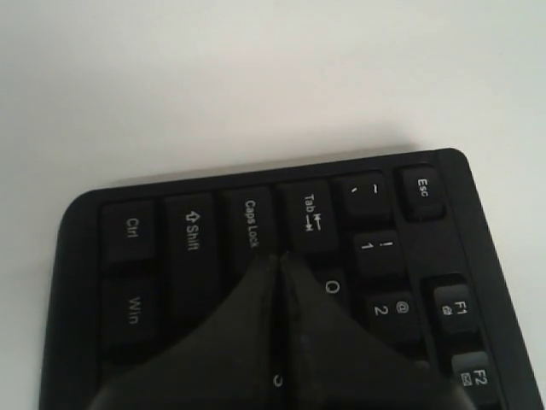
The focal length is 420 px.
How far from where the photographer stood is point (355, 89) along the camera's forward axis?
173 mm

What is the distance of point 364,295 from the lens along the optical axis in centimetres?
12.7

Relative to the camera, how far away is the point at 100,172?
15.5 centimetres

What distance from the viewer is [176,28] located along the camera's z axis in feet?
0.580

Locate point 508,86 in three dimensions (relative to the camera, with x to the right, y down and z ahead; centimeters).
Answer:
(9.9, -4.2, 17.7)

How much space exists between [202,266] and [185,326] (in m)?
0.018

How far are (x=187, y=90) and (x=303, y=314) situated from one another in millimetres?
115

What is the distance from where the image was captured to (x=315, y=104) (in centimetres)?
17.0

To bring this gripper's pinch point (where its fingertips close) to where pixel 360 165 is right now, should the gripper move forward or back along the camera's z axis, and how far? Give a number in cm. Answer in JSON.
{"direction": "forward", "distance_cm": 2.5}

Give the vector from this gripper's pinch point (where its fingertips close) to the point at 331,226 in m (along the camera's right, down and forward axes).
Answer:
(0.017, -0.021, 0.013)

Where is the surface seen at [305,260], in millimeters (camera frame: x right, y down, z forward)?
(10, 22, 130)

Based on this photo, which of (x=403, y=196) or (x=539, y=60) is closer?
(x=403, y=196)

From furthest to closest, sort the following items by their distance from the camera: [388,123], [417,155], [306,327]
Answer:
[388,123] → [417,155] → [306,327]

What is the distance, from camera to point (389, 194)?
14.0 centimetres

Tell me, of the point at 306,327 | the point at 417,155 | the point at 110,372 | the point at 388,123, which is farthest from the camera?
the point at 388,123

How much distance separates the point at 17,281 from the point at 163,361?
0.344 ft

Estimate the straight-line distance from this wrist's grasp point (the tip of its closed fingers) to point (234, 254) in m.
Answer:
0.021

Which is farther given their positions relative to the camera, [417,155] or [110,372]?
[417,155]

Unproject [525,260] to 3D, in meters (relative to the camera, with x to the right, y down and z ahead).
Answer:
(0.092, 0.026, 0.155)

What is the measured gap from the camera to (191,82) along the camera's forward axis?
169 mm

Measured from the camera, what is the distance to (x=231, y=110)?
16.6 cm

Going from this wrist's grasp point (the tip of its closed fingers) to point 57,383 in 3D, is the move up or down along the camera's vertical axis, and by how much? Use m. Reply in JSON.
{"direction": "down", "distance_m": 0.022}

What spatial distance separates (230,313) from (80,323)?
0.067m

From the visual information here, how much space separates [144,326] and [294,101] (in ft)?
0.327

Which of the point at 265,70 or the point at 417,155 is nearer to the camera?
the point at 417,155

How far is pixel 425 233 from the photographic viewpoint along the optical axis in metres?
0.136

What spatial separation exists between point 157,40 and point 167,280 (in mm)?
102
